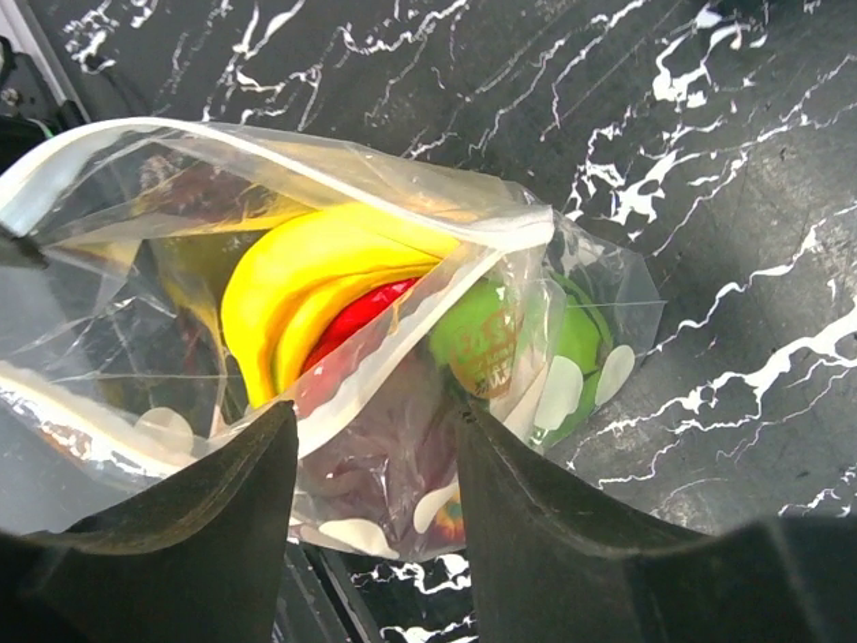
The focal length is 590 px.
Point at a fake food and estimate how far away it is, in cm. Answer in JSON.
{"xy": [309, 272], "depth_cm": 26.6}
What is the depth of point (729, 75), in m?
0.256
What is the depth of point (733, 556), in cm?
3.8
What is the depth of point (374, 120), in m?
0.349
